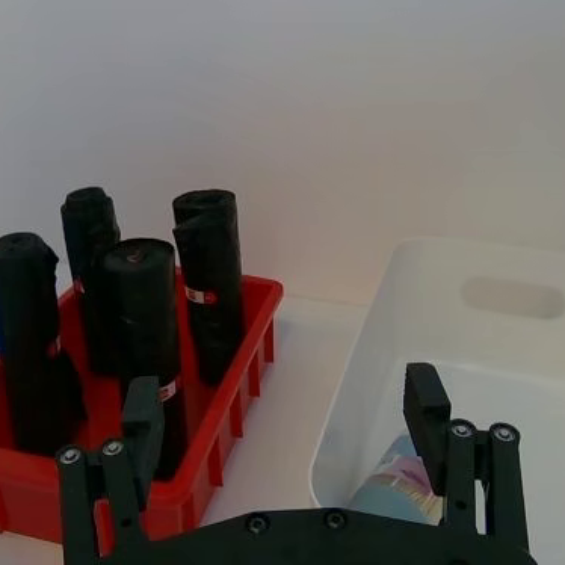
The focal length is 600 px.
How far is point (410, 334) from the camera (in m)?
0.51
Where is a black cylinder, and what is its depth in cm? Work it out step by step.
Pixel: (206, 213)
Endpoints: (186, 289), (240, 285)
Size in the image = sqrt((240 - 186)^2 + (289 - 285)^2) = 54 px
Physical size: about 4.2 cm
Distance from the camera = focal length * physical size / size in the image = 600 * 4.2 / 54 = 46.7 cm
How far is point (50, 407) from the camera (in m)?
0.40
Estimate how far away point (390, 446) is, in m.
0.39
